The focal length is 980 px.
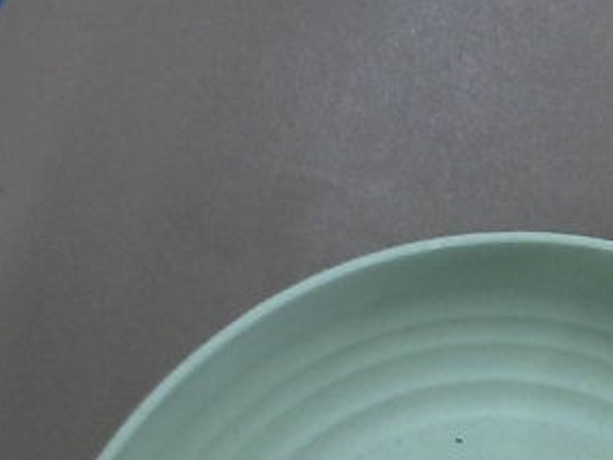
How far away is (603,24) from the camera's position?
10.68 inches

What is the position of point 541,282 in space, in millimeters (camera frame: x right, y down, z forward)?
(55, 12, 230)

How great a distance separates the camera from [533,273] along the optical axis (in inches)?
8.99

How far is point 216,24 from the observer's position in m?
0.257

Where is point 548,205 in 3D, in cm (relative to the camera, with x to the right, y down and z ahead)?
(6.3, -0.6, 25.8)

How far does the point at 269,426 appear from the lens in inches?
8.83

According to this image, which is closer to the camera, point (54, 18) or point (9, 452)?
point (9, 452)

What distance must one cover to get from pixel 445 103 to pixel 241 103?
5.4 cm

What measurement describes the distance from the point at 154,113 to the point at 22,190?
3.8 centimetres

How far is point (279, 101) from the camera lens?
25.5cm

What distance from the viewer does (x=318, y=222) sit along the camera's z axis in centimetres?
24.9

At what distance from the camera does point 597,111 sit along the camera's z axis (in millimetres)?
266

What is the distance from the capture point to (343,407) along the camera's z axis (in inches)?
9.04

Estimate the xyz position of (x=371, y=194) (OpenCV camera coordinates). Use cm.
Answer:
(1.7, -0.9, 25.3)

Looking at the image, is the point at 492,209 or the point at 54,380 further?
the point at 492,209

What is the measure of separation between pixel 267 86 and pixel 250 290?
0.054 m

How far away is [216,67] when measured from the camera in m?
0.255

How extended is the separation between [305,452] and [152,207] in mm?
71

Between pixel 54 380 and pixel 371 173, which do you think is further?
pixel 371 173

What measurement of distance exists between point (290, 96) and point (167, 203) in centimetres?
4.3

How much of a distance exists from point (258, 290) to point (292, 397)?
0.031 metres
